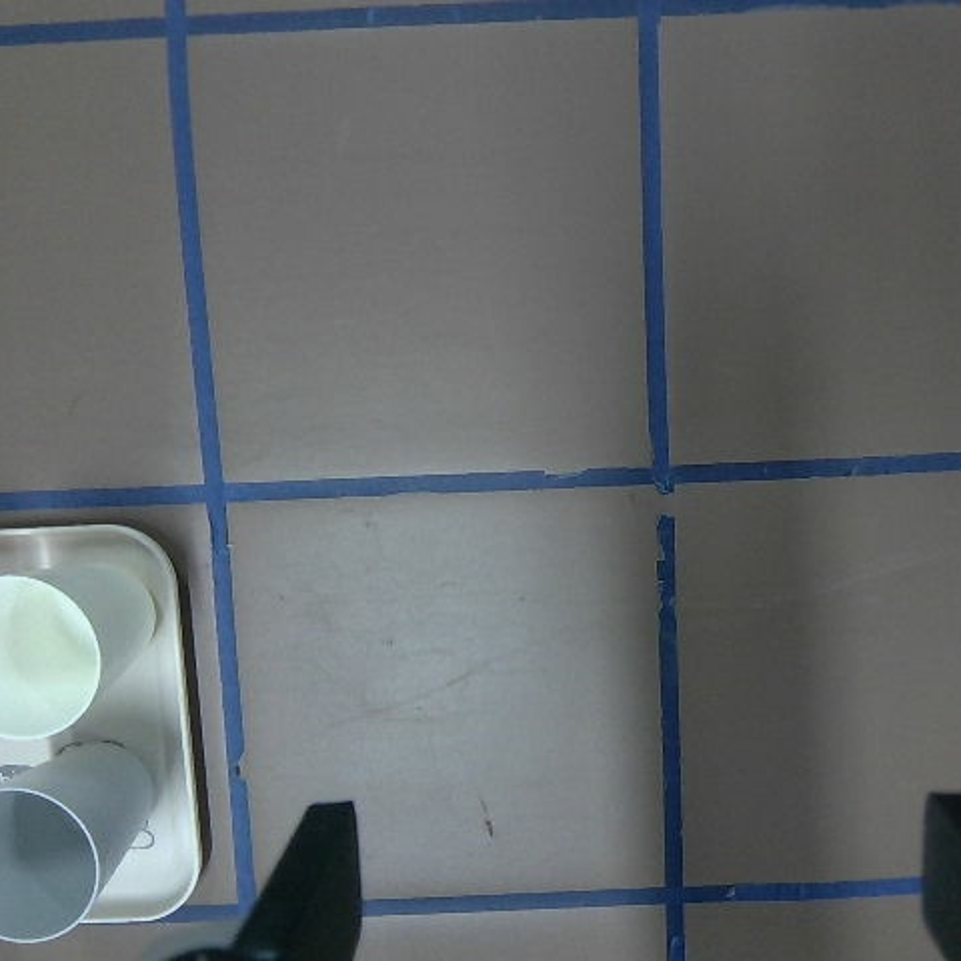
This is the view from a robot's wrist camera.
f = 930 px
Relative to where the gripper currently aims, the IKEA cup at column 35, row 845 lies 28 centimeters to the left and 16 centimeters down.
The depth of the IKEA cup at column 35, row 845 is 46 centimeters.
